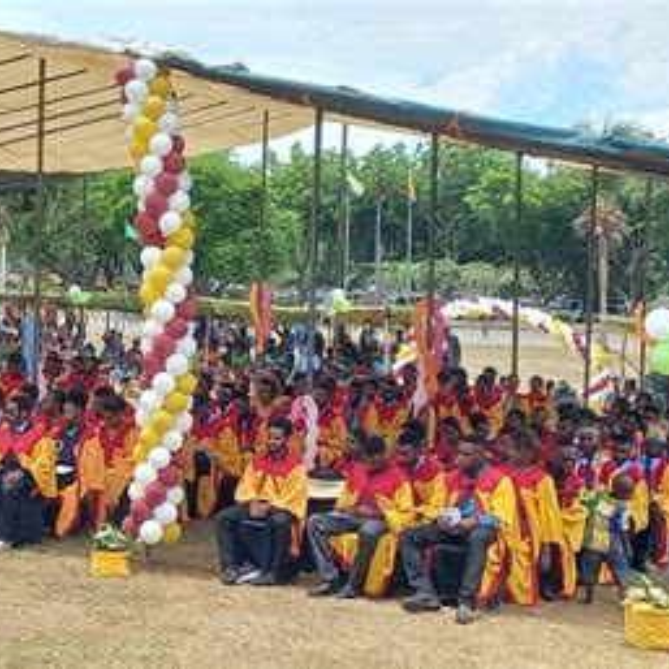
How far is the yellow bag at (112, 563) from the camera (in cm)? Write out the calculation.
Opposite edges: (89, 563), (131, 565)
Physical size ~ 29.1 cm
Apparent size = sqrt((131 - 89)**2 + (565 - 563)**2) = 42 px
Focal length ~ 1430 px
Distance = focal length * physical size / apparent size = 1430 * 29.1 / 42 = 990.8 cm
